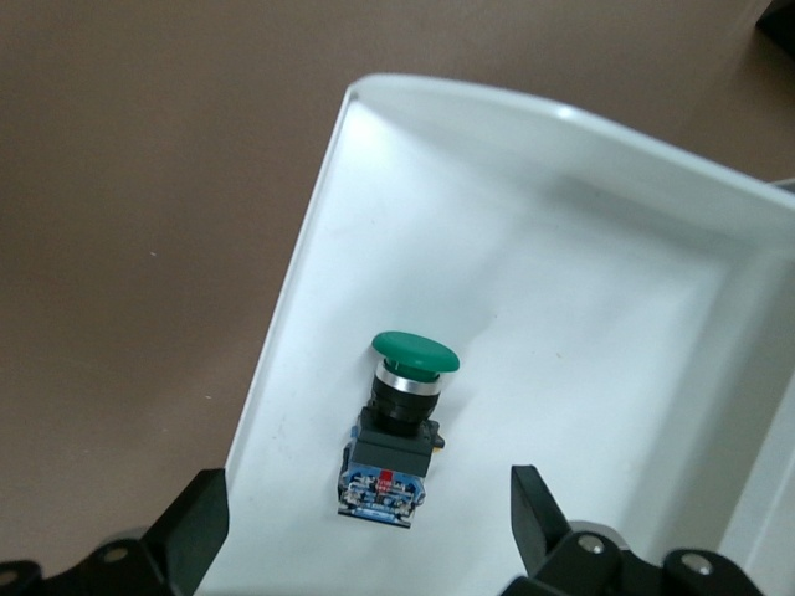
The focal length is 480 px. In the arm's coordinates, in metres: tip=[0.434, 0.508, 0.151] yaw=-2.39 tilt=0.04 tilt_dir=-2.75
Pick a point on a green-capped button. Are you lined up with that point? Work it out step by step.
Green-capped button: pixel (400, 421)
Going straight down, the gripper lands at: (370, 430)
Error right in the image ≈ 0.013 m
Error up in the image ≈ 0.003 m
Image right, in the arm's axes = (cos(yaw), sin(yaw)) = (cos(-2.39), sin(-2.39)) = (-0.731, -0.683)
Image up, in the arm's axes = (-sin(yaw), cos(yaw)) = (0.683, -0.731)
Move = error right × image right + error up × image up = 0.013 × (-0.731, -0.683) + 0.003 × (0.683, -0.731) = (-0.007, -0.011) m
Target = tip + move = (0.434, 0.508) + (-0.007, -0.011) = (0.427, 0.497) m
Distance to move = √((-0.007)² + (-0.011)²) = 0.013 m
Lined up (within 0.02 m)? 0.013 < 0.02, so yes
